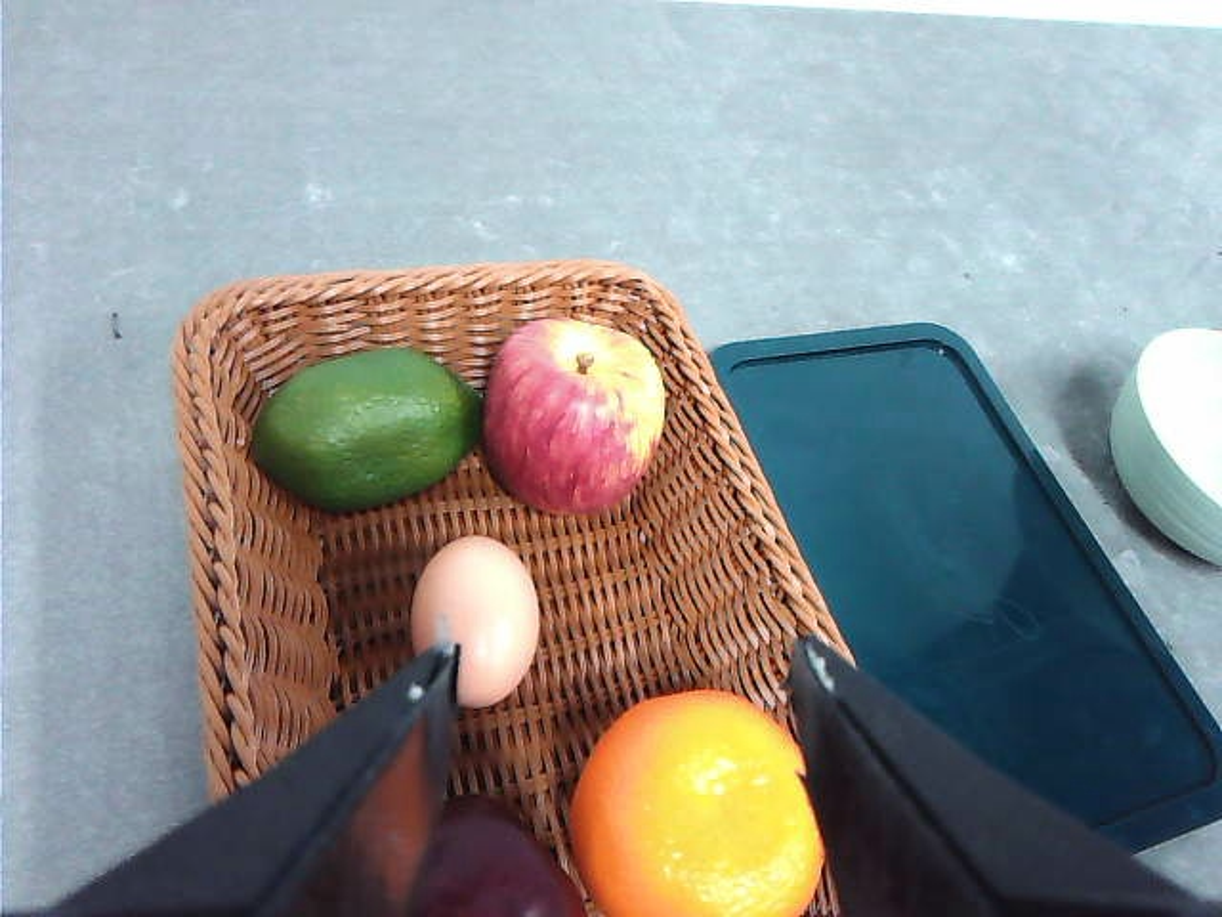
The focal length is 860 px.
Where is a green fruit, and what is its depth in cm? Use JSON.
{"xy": [367, 428], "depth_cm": 31.1}
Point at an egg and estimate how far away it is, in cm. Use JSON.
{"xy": [478, 602], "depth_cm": 29.0}
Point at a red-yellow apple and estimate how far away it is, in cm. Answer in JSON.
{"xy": [575, 402], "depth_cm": 31.3}
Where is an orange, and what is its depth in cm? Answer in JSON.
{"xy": [694, 820], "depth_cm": 24.7}
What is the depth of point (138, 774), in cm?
28.5
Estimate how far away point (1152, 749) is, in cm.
37.1
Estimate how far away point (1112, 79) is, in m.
0.75
